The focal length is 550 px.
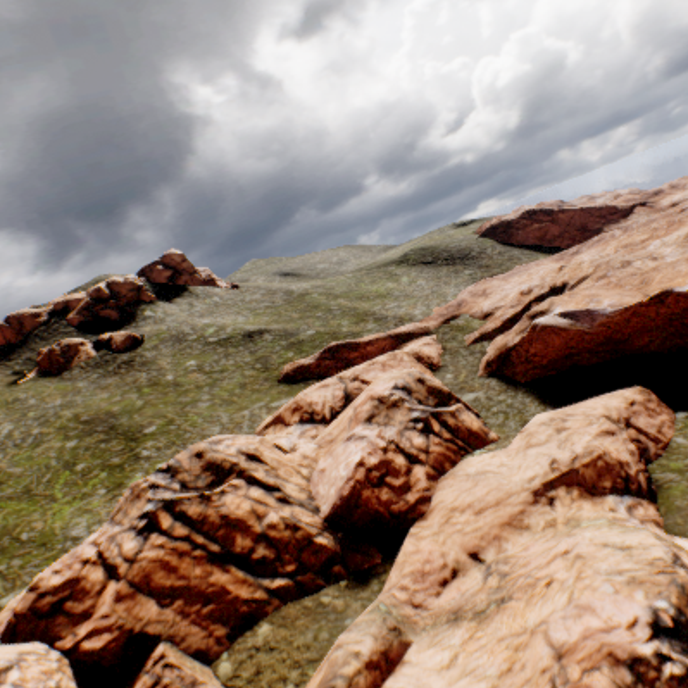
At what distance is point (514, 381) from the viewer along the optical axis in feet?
165

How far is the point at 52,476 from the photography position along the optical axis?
5096 centimetres

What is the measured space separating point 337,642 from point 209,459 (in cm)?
1493

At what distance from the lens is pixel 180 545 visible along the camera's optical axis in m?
33.3

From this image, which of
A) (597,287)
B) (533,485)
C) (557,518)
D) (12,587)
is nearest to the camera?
(557,518)

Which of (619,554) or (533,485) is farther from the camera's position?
(533,485)

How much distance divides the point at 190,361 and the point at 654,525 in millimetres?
53271

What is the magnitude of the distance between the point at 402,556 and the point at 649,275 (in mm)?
37185

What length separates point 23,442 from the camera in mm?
57497

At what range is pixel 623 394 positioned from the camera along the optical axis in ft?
133

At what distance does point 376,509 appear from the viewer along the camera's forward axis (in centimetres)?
3551

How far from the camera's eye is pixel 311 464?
138 ft

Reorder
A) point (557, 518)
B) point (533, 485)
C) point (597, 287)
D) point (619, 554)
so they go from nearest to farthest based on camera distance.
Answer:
point (619, 554), point (557, 518), point (533, 485), point (597, 287)

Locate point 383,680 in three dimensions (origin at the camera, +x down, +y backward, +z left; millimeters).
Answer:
(14542, -25774, -1937)

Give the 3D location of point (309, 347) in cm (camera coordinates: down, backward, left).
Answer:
(16, -6775, 378)

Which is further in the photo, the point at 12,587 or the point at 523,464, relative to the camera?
the point at 12,587

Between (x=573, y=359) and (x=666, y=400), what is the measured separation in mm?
8949

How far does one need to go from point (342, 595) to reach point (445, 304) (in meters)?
45.8

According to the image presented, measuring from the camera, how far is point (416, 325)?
210ft

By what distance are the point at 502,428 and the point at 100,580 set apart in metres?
28.7

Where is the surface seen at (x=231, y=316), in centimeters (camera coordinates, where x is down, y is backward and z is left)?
(-430, -8119, 1555)

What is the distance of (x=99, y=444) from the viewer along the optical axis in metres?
54.8
